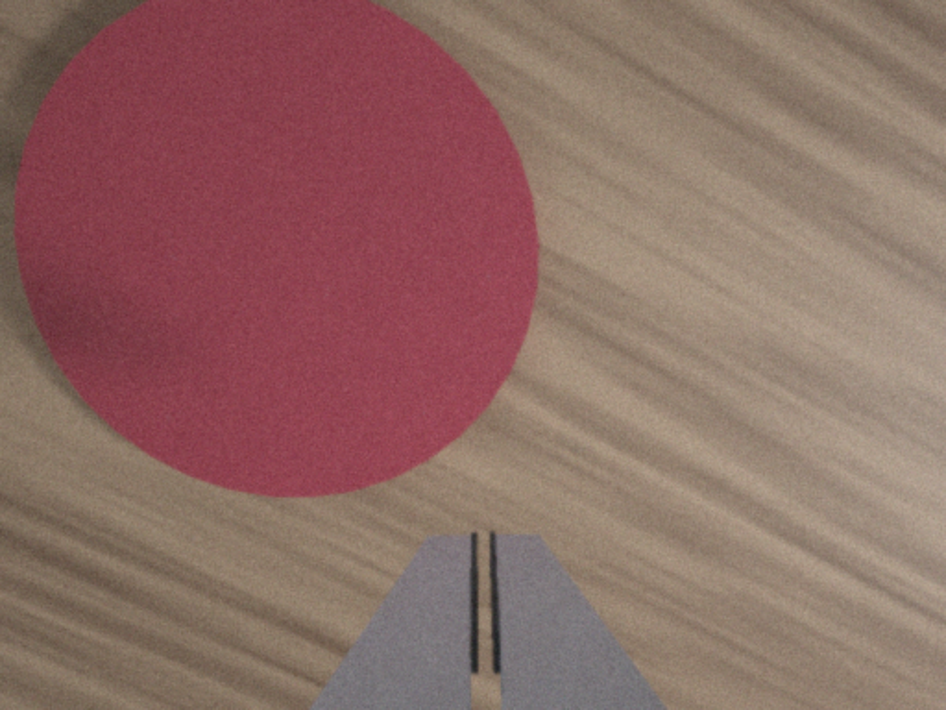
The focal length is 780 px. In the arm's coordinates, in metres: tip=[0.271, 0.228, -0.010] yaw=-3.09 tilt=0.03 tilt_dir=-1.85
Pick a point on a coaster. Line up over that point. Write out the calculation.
Coaster: at (276, 241)
Going straight down, the gripper lands at: (480, 444)
Gap right in the image ≈ -0.037 m
Gap up in the image ≈ 0.044 m
Image right, in the arm's axes = (cos(yaw), sin(yaw)) = (cos(-3.09), sin(-3.09)) = (-0.999, -0.052)
Image up, in the arm's axes = (-sin(yaw), cos(yaw)) = (0.052, -0.999)
Move = gap right × image right + gap up × image up = -0.037 × (-0.999, -0.052) + 0.044 × (0.052, -0.999) = (0.039, -0.042) m
Goal = tip + move = (0.271, 0.228) + (0.039, -0.042) = (0.310, 0.186) m
Distance to move = √(0.039² + (-0.042)²) = 0.057 m
Lined up already (within 0.02 m)? 0.057 ≥ 0.02, so no
